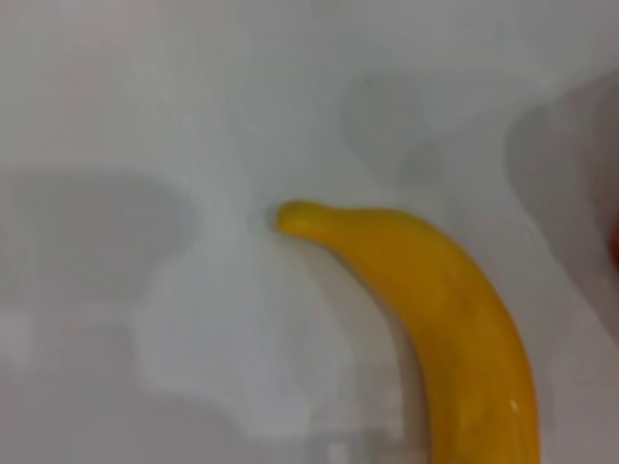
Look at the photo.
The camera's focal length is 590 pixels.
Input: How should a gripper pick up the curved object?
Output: Close the jaws gently across its thick middle part, from one side of the curve to the other.
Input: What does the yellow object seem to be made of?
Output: Its smooth, shiny surface looks like plastic, though it could be real fruit.
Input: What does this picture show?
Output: A curved yellow banana, possibly a toy one, lies on a pale grey-white surface with soft shadows, and a bit of something red shows at the right edge.
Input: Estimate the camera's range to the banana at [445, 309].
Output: 223 mm
